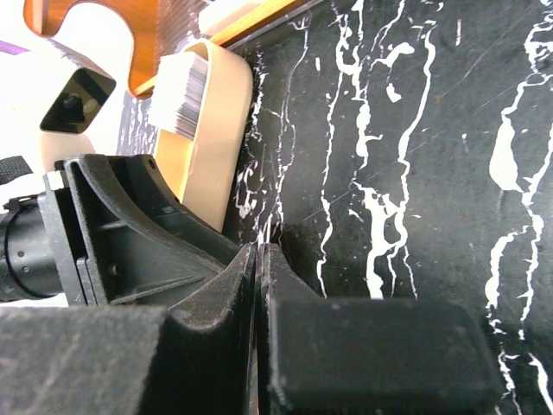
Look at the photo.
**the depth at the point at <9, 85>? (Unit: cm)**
17.5 centimetres

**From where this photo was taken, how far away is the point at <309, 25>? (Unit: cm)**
23.0 centimetres

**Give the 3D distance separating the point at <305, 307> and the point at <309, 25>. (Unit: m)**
0.237 metres

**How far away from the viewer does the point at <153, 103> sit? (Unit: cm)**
30.4 centimetres

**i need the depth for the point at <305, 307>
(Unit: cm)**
3.7 centimetres

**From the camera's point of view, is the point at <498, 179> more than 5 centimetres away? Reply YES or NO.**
YES

